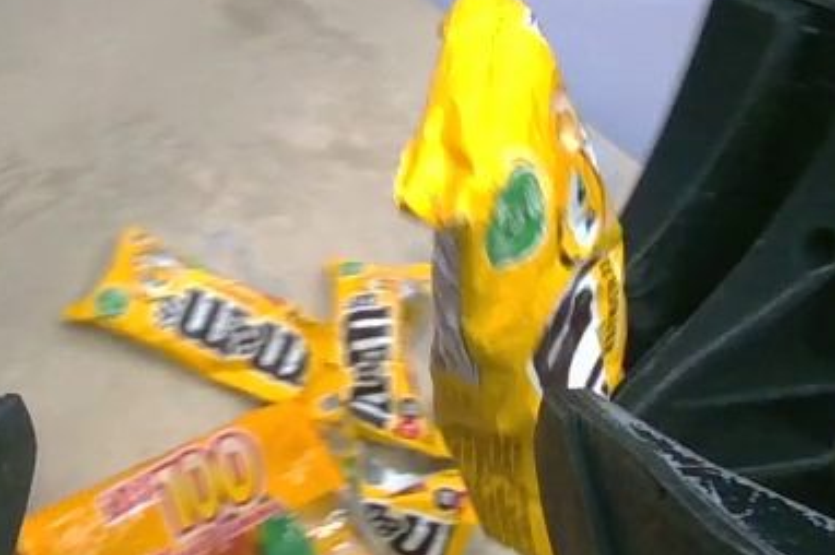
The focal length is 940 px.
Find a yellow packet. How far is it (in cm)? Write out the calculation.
Location: (221, 326)
Opposite edges: (104, 275), (309, 377)
Span in pixels = sqrt((309 - 104)**2 + (377 - 275)**2) = 229 px
True span ~ 11.2 cm
Depth = focal length * true span / span in pixels = 940 * 11.2 / 229 = 46.0 cm
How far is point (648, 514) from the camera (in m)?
0.102
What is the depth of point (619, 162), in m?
0.736
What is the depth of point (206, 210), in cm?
53.3
